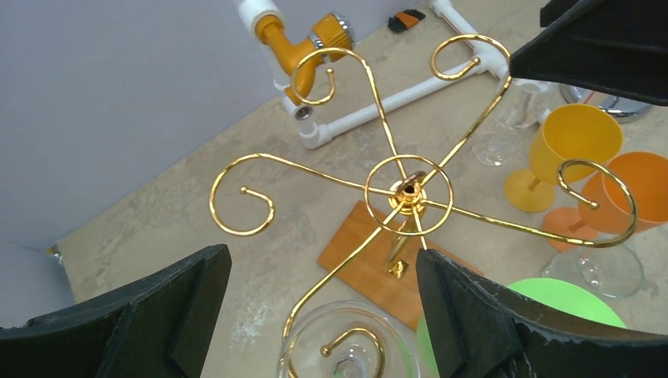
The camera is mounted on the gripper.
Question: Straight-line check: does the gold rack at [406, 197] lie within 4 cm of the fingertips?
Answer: No

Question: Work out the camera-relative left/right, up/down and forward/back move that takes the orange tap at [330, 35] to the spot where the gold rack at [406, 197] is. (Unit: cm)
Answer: Right by 5.0 cm, then down by 13.9 cm, then back by 8.3 cm

